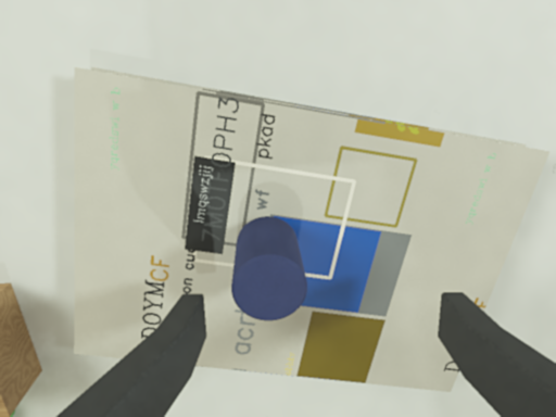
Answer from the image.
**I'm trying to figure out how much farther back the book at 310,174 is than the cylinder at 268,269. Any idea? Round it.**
3 cm

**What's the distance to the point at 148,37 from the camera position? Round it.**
16 cm

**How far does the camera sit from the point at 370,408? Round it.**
24 cm

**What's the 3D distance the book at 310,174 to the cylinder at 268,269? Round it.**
5 cm

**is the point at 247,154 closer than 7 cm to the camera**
no

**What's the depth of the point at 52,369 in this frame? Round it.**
22 cm

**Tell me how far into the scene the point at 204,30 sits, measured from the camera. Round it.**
16 cm

